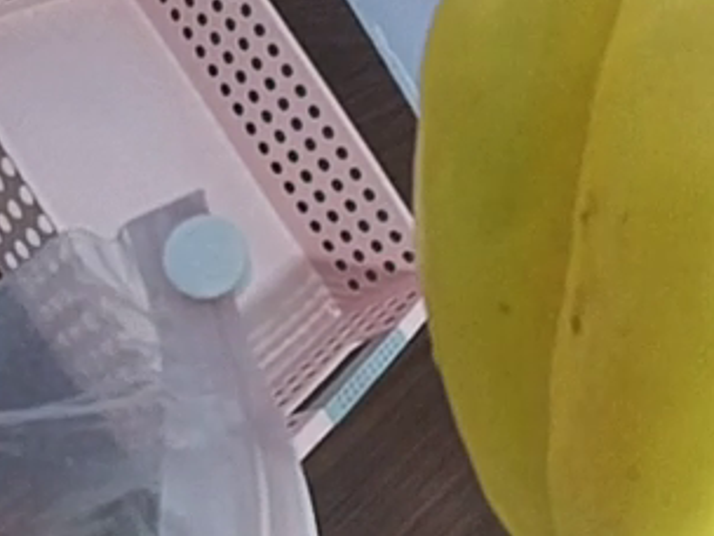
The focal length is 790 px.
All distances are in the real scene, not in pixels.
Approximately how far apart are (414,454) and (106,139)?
0.936 ft

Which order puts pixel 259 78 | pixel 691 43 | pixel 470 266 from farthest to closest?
pixel 259 78 > pixel 470 266 > pixel 691 43

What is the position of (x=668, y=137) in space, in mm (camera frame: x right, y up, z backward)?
(27, 11, -65)

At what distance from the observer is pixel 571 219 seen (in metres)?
0.08

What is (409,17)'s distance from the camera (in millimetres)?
706

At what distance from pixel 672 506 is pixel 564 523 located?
18mm

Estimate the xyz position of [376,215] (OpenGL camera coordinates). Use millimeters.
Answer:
(12, 32, -480)

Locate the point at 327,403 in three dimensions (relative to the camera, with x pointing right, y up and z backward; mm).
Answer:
(-14, -66, -380)

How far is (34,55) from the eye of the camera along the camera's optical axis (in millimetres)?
415

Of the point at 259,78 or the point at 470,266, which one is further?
the point at 259,78

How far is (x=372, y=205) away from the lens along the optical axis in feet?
1.57

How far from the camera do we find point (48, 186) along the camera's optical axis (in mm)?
395

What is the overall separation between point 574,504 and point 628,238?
3.2 cm

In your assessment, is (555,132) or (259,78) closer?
(555,132)

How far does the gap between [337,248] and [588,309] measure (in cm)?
42.8

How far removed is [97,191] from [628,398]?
1.272 ft

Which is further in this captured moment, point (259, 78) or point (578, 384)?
point (259, 78)

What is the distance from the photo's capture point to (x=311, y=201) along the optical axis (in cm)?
49.7

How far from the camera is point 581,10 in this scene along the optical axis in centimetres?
7.6

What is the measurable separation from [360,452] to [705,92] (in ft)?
1.47

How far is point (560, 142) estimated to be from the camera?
80mm

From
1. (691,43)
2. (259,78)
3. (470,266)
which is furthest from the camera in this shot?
(259,78)

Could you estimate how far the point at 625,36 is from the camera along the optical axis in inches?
2.69
